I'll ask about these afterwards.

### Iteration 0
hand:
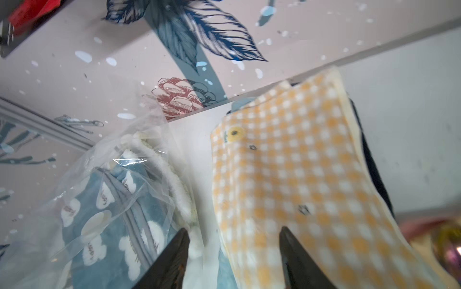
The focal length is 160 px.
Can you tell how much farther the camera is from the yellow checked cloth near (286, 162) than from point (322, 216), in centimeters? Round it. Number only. 6

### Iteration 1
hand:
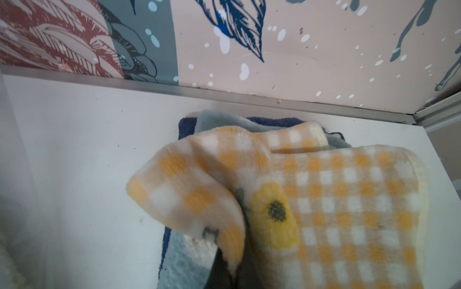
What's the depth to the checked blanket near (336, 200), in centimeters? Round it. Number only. 14
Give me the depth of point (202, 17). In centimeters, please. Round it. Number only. 22
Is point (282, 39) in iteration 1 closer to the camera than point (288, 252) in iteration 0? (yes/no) No.
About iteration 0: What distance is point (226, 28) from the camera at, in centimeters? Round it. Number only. 37
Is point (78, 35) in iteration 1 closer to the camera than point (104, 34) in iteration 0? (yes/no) Yes.
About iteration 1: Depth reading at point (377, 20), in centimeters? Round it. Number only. 23
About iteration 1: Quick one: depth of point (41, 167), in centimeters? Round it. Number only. 19
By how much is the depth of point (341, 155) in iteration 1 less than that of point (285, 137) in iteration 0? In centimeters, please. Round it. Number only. 11
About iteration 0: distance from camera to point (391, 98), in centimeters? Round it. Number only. 31
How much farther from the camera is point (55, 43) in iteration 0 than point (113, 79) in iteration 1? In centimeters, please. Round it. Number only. 11
